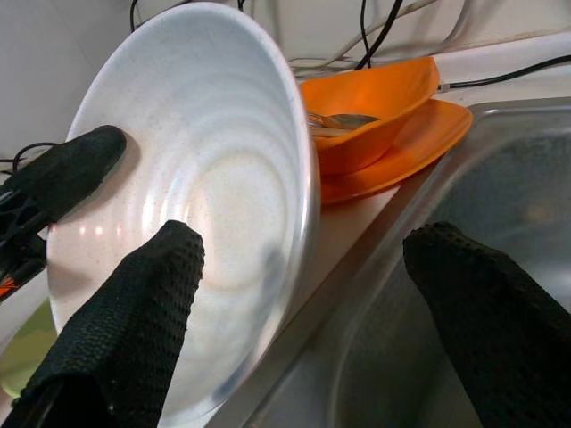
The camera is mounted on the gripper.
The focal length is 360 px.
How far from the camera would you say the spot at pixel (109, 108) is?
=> about 20.0 cm
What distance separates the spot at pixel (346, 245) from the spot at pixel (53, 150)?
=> about 19.4 cm
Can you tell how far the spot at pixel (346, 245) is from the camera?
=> about 26.3 cm
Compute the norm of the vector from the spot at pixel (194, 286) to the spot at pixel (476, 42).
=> about 42.8 cm
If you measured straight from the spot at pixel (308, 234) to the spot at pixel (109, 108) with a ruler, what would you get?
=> about 15.6 cm
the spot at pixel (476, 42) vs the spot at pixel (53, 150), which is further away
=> the spot at pixel (476, 42)
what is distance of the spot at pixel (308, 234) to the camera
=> about 10.4 cm
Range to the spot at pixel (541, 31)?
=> about 34.8 cm
